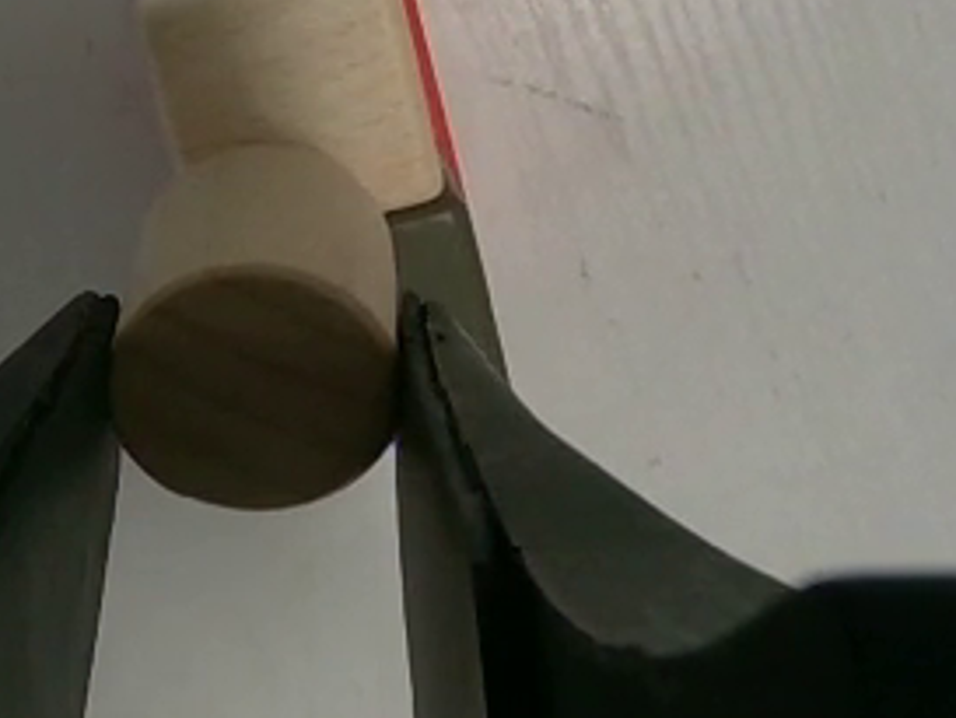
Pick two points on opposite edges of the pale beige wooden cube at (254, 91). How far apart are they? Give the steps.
Actual span ≈ 2.8 cm
Opposite edges: (167, 114), (411, 52)
Span in pixels = √((411 - 167)² + (114 - 52)²) = 252 px
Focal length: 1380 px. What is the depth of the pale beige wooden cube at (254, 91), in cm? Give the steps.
Depth = focal length · actual span / span in pixels = 1380 · 2.8 / 252 = 15.3 cm
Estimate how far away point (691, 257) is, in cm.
22.8
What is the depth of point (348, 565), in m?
0.242
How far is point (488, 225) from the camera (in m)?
0.223
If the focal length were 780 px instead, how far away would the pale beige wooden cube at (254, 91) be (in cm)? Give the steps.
Depth = focal length · actual span / span in pixels = 780 · 2.8 / 252 = 8.7 cm
